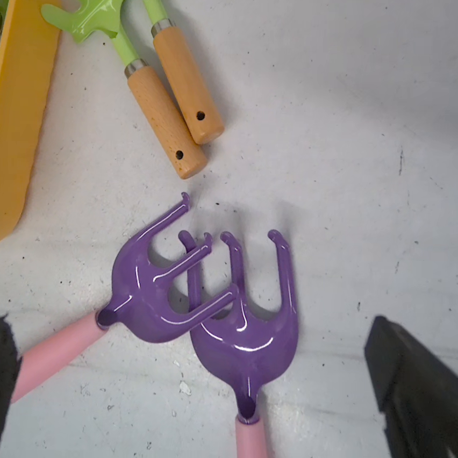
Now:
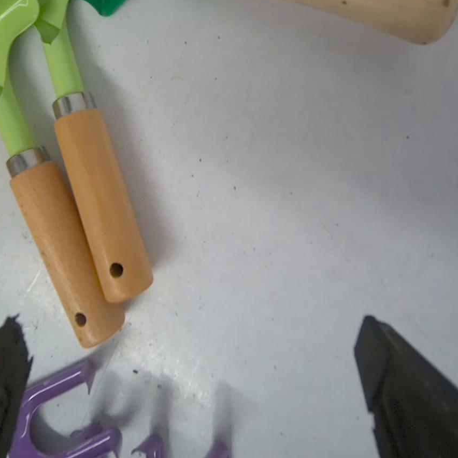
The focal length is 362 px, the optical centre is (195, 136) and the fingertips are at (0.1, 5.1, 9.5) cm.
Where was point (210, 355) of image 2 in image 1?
[268, 181]
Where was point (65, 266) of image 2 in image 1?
[167, 123]
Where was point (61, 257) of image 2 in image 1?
[163, 117]
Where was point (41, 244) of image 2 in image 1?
[150, 113]
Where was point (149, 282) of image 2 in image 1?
[222, 129]
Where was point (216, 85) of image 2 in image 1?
[253, 3]
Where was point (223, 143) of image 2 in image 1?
[262, 38]
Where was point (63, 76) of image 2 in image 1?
[156, 12]
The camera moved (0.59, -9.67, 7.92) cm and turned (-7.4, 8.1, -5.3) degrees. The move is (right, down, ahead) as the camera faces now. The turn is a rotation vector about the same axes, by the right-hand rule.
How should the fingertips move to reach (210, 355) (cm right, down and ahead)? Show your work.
Match in image 1: (268, 181)
Lens distortion: small
Corrected for the turn = (268, 181) rotated by (7.4, -8.1, 5.3) degrees = (213, 138)
Parallax in y = 138 - 355 = -217 px
Pixels from centre = 138 - 136 = 2 px
Depth = (focal length × move down - pixels from centre × move ahead) / parallax = (362 × (-9.67) - 2 × 7.92) / (-217) = (-3500.54 - 15.84) / (-217) = -3516.38 / (-217) = 16.2 cm
Right of the camera ≈ 0.7 cm
Down from the camera ≈ 9.2 cm
Offset = (right, down, depth) - fingertips = (0.7, 9.2, 16.2) - (0.1, 5.1, 9.5) = (0.6, 4.1, 6.7) cm
Between the fingers? no
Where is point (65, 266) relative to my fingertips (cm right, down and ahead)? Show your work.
Match in image 1: (167, 123)
Lens distortion: small
Corrected for the turn = (167, 123) rotated by (7.4, -8.1, 5.3) degrees = (117, 70)
Parallax in y = 70 - 266 = -196 px
Pixels from centre = 70 - 136 = -66 px
Depth = (focal length × move down - pixels from centre × move ahead) / parallax = (362 × (-9.67) - (-66) × 7.92) / (-196) = (-3500.54 - (-522.72)) / (-196) = -2977.82 / (-196) = 15.2 cm
Right of the camera ≈ -5.4 cm
Down from the camera ≈ 5.1 cm
Offset = (right, down, depth) - fingertips = (-5.4, 5.1, 15.2) - (0.1, 5.1, 9.5) = (-5.5, 0.0, 5.7) cm
Between the fingers? no
